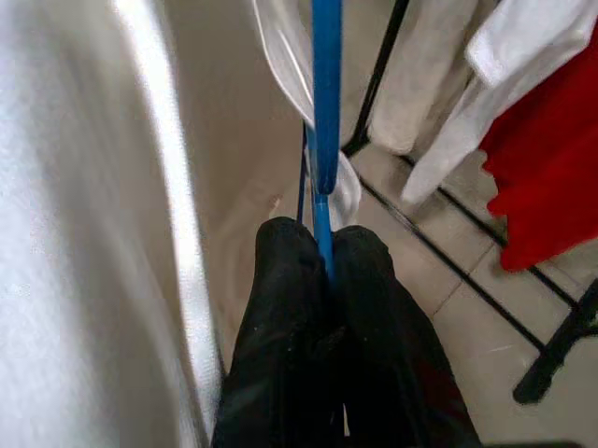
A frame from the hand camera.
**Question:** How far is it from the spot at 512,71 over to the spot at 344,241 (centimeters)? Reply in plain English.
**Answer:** ~40.1 centimetres

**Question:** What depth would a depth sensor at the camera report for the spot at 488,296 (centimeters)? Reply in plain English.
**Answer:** 82.0 centimetres, roughly.

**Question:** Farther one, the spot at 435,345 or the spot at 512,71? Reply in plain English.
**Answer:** The spot at 512,71.

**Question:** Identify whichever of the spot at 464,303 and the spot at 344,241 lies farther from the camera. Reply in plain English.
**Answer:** The spot at 464,303 is deeper.

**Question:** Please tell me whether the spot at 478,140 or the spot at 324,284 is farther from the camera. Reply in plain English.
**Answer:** The spot at 478,140 is deeper.

